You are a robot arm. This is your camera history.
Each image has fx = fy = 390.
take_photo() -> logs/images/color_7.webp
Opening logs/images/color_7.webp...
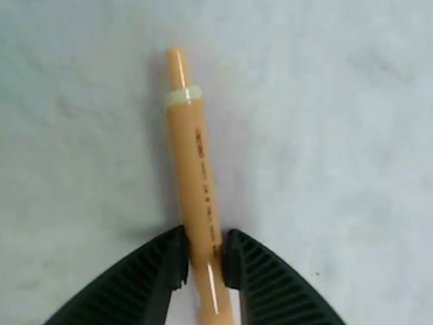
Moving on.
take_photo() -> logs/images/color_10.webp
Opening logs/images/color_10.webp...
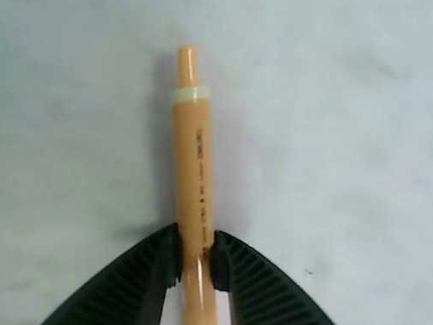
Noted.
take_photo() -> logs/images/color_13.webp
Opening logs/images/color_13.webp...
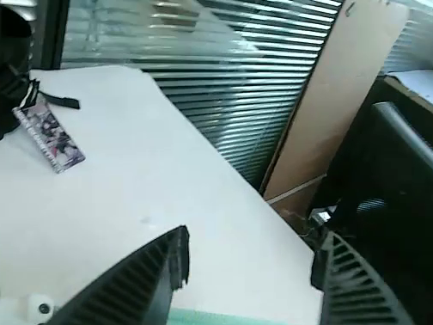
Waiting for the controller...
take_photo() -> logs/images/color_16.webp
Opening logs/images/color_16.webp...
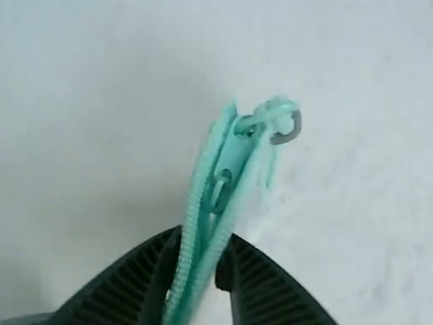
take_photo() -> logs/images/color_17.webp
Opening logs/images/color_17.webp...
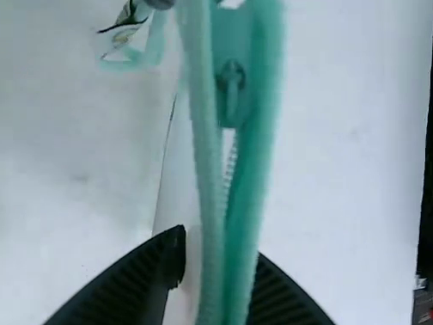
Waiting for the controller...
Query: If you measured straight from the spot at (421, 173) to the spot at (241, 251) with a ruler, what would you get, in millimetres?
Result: Roughly 445 millimeters
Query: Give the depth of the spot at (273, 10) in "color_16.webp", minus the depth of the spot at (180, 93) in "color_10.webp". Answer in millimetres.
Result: 226 millimeters
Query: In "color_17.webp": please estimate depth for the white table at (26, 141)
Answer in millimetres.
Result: Roughly 264 millimeters
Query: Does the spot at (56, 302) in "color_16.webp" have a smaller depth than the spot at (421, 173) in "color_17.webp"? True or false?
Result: True
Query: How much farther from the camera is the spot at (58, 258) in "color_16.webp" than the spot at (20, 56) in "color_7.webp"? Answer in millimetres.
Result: 213 millimeters
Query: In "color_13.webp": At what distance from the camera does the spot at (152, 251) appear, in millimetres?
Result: Roughly 116 millimeters
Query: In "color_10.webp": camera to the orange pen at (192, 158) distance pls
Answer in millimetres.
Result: Roughly 123 millimeters
